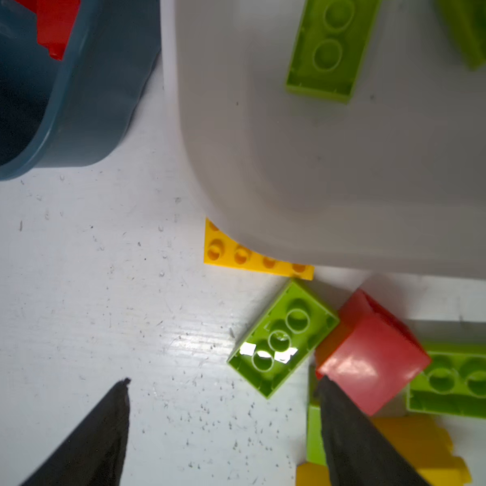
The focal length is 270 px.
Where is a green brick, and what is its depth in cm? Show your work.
Pixel: (336, 22)
Edges: (297, 36), (364, 53)
Apparent span = √((364 − 297)² + (53 − 36)²) = 69 px
True span ≈ 3.1 cm
Distance from the camera = focal length × true span ÷ apparent span = 270 × 3.1 ÷ 69 = 12.1 cm
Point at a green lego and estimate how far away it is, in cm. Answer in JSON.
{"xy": [298, 319], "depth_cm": 15.4}
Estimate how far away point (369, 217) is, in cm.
14.3
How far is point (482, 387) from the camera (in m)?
0.133
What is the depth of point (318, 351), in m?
0.145
